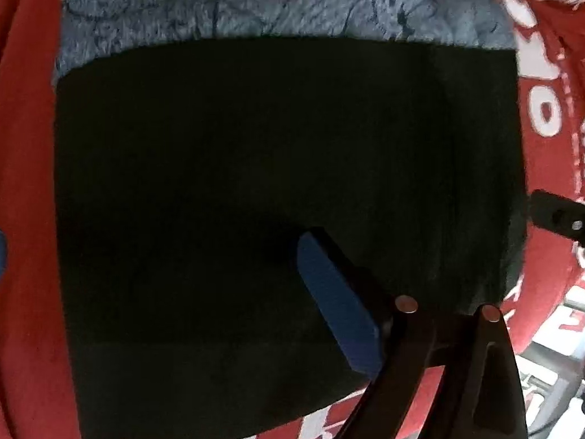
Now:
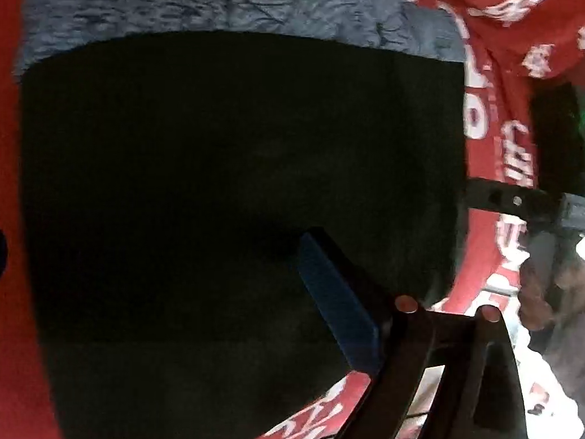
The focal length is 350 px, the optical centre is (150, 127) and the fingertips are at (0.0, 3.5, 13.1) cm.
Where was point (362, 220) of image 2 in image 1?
[385, 217]
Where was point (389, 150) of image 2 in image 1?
[419, 146]
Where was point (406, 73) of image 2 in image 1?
[442, 66]
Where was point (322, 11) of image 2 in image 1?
[322, 7]
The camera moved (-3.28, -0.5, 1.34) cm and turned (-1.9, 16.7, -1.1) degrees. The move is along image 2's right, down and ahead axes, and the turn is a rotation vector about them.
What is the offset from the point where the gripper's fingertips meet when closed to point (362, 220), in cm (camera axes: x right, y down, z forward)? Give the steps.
In image 1: (385, 217)
Lens distortion: large, but it has little effect on this depth
Without the rotation = (385, 217) rotated by (1.9, -16.7, 1.1) degrees = (256, 197)
Parallax in x = 256 − 362 = -106 px
Pixels from centre = 256 − 150 = 106 px
Depth = (focal length × move right − pixels from centre × move ahead) / parallax = (350 × (-3.28) − 106 × 1.34) / (-106) = (-1148 − 142.04) / (-106) = -1290.04 / (-106) = 12.2 cm
Right of the camera ≈ 8.8 cm
Down from the camera ≈ 3.8 cm
Offset = (right, down, depth) − fingertips = (8.8, 3.8, 12.2) − (0.0, 3.5, 13.1) = (8.8, 0.3, -0.9) cm
Is that point where the fingertips would close? no
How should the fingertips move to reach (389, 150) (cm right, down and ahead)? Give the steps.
In image 1: (419, 146)
Lens distortion: large, but it has little effect on this depth
Without the rotation = (419, 146) rotated by (1.9, -16.7, 1.1) degrees = (283, 136)
Parallax in x = 283 − 389 = -106 px
Pixels from centre = 283 − 150 = 133 px
Depth = (focal length × move right − pixels from centre × move ahead) / parallax = (350 × (-3.28) − 133 × 1.34) / (-106) = (-1148 − 178.22) / (-106) = -1326.22 / (-106) = 12.5 cm
Right of the camera ≈ 10.3 cm
Down from the camera ≈ 1.0 cm
Offset = (right, down, depth) − fingertips = (10.3, 1.0, 12.5) − (0.0, 3.5, 13.1) = (10.3, -2.5, -0.6) cm
Is that point where the fingertips would close? no
